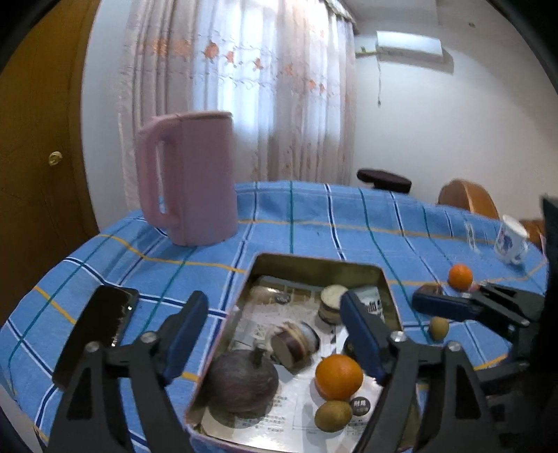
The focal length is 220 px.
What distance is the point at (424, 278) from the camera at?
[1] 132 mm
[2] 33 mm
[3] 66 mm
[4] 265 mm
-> 4
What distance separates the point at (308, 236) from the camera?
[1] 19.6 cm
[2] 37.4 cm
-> 2
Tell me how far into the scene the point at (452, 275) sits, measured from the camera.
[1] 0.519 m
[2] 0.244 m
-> 2
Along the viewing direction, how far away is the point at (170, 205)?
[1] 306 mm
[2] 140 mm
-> 1
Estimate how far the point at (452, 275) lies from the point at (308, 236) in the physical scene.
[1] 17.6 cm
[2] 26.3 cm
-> 2
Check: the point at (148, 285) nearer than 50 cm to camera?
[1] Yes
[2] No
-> 1
